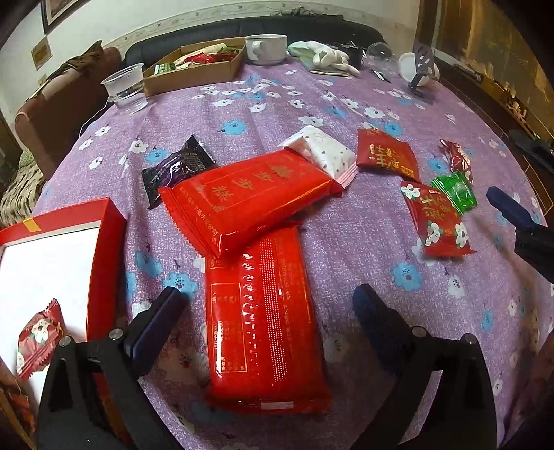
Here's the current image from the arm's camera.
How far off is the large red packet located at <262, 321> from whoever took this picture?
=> 3.6 in
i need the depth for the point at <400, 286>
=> 4.3 in
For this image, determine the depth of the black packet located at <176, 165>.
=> 6.0 in
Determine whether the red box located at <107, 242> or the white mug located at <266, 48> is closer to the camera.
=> the red box
